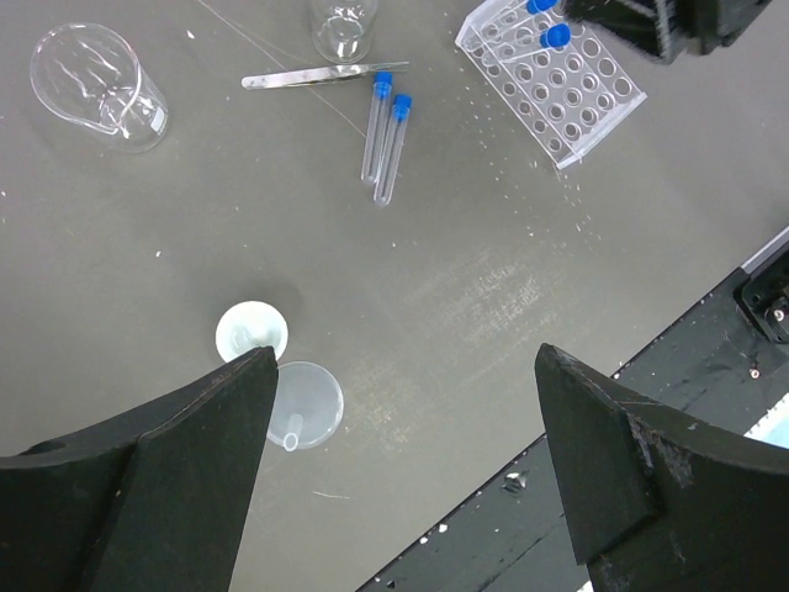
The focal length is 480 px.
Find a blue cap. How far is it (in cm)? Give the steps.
Location: (557, 36)
Edge pixels: (540, 42), (570, 32)
Apparent span = √((570 - 540)² + (42 - 32)²) = 32 px
Real span ≈ 1.9 cm
Depth = focal length · real span / apparent span = 480 · 1.9 / 32 = 28.5 cm
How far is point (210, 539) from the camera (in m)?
0.10
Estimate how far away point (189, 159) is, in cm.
34.4
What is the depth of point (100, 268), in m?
0.33
